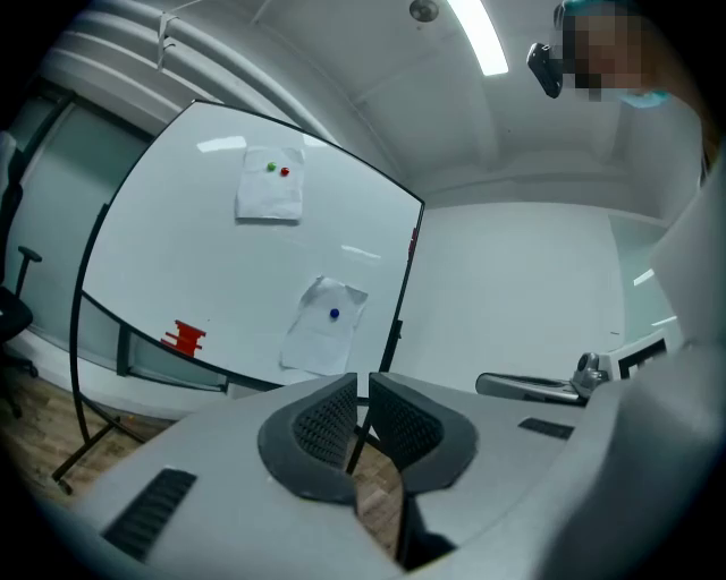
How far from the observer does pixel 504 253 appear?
1.151 m

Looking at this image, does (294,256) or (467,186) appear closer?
(294,256)

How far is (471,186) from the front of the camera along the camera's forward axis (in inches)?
63.51

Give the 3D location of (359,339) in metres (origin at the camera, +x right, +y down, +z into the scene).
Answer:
(-0.018, 0.168, 0.561)

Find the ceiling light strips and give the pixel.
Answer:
(477, 40)

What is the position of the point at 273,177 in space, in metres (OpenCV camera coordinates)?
(-0.301, -0.374, 0.470)

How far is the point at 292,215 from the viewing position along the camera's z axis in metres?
0.489

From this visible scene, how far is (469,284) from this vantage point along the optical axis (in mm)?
1265

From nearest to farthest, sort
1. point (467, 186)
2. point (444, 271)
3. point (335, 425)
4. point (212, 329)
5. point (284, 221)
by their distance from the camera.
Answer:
point (335, 425) → point (212, 329) → point (284, 221) → point (444, 271) → point (467, 186)

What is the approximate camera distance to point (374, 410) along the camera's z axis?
9.6 centimetres

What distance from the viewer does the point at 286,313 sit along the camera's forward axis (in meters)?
0.469

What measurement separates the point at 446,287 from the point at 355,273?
109.5cm

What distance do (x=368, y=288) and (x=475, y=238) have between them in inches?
53.19

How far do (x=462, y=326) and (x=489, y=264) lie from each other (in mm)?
562

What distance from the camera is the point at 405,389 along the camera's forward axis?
8.2 centimetres

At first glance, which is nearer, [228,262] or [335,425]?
[335,425]

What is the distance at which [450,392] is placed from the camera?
0.242 ft

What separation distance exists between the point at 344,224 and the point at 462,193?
6.041 feet
